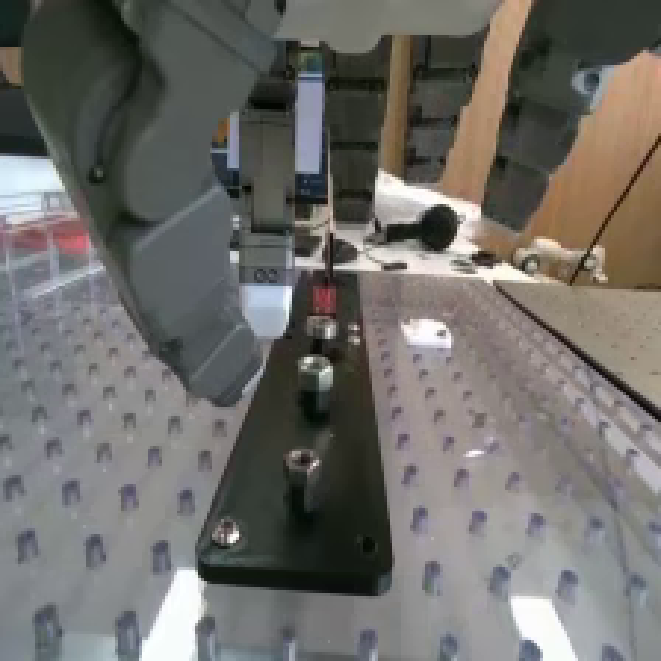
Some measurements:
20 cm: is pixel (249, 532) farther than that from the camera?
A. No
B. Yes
A.
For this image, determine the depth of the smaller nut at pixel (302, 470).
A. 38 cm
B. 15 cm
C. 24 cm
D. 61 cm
B.
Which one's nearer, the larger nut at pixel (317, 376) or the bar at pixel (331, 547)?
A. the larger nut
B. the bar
B.
